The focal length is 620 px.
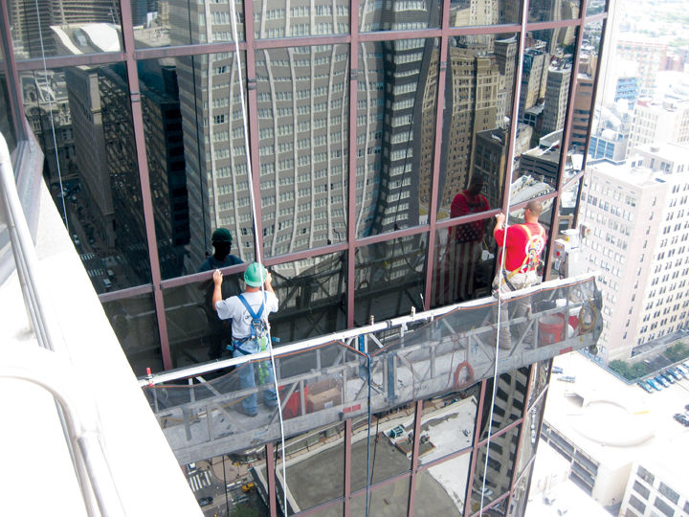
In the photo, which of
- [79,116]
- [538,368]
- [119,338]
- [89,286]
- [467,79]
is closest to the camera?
[89,286]

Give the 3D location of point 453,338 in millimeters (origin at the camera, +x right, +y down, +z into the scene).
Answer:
(1477, 1087, 8406)

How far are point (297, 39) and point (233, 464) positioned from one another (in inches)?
216

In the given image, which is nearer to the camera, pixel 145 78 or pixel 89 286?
pixel 89 286

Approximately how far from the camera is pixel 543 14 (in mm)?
8742

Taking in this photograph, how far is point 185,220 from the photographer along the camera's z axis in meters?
7.00

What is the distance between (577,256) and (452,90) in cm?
332

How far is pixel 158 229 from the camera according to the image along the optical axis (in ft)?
22.7

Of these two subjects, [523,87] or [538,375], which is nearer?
[523,87]

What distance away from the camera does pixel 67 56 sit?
584 centimetres

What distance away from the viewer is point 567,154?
1034cm

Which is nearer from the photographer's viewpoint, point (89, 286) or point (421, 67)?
point (89, 286)

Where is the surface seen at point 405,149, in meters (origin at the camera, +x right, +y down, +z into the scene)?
(0.81, -1.44, 8.20)

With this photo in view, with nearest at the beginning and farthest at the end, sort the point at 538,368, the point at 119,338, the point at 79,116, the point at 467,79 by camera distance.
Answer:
the point at 79,116, the point at 119,338, the point at 467,79, the point at 538,368

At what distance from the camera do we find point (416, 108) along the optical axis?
8086mm

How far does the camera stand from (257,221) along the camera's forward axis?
24.4ft

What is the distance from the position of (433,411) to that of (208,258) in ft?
15.4

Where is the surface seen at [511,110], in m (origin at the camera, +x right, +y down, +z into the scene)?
(2.44, -2.16, 9.02)

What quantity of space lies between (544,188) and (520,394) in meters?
3.87

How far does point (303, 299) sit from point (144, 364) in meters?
2.15

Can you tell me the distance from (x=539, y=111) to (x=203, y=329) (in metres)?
5.97

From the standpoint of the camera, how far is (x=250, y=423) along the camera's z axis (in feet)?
23.9

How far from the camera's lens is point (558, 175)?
1023cm
